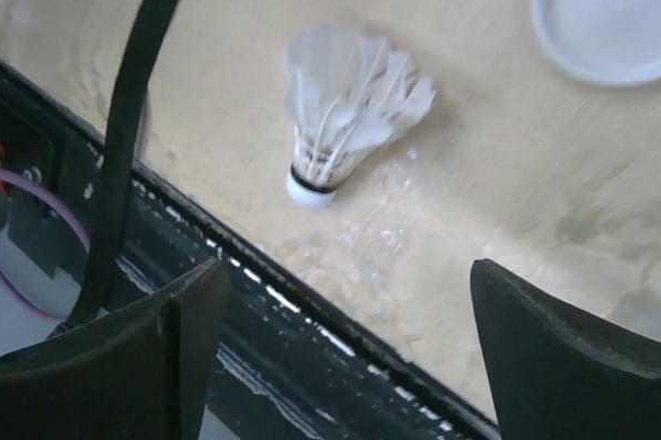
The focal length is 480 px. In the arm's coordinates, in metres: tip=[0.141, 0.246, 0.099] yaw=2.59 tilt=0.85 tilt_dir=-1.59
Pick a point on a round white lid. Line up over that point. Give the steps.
Round white lid: pixel (634, 7)
Going straight down, the gripper lands at: (444, 220)
Error right in the image ~ 0.070 m
Error up in the image ~ 0.087 m
Image right, in the arm's axes = (cos(yaw), sin(yaw)) = (cos(2.59), sin(2.59)) = (-0.852, 0.524)
Image up, in the arm's axes = (-sin(yaw), cos(yaw)) = (-0.524, -0.852)
Move = error right * image right + error up * image up = 0.070 * (-0.852, 0.524) + 0.087 * (-0.524, -0.852) = (-0.105, -0.037) m
Goal = tip + move = (0.141, 0.246) + (-0.105, -0.037) = (0.036, 0.209) m
Distance to move = sqrt((-0.105)**2 + (-0.037)**2) = 0.111 m
Already lined up (within 0.02 m)? 0.111 >= 0.02, so no
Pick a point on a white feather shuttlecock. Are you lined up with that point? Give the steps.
White feather shuttlecock: pixel (360, 91)
Going straight down, the gripper lands at: (444, 220)
Error right in the image ~ -0.030 m
Error up in the image ~ 0.059 m
Image right, in the arm's axes = (cos(yaw), sin(yaw)) = (cos(2.59), sin(2.59)) = (-0.852, 0.524)
Image up, in the arm's axes = (-sin(yaw), cos(yaw)) = (-0.524, -0.852)
Move = error right * image right + error up * image up = -0.030 * (-0.852, 0.524) + 0.059 * (-0.524, -0.852) = (-0.005, -0.066) m
Goal = tip + move = (0.141, 0.246) + (-0.005, -0.066) = (0.136, 0.180) m
Distance to move = sqrt((-0.005)**2 + (-0.066)**2) = 0.066 m
Lined up (within 0.02 m)? 0.066 >= 0.02, so no
